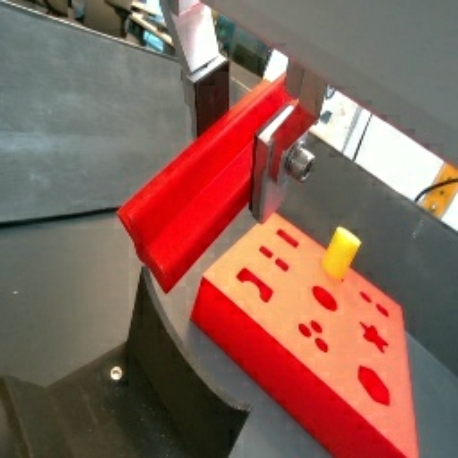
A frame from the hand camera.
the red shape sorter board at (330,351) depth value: 0.288 metres.
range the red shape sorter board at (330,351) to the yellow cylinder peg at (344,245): 0.138 metres.
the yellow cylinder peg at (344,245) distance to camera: 0.387 metres.
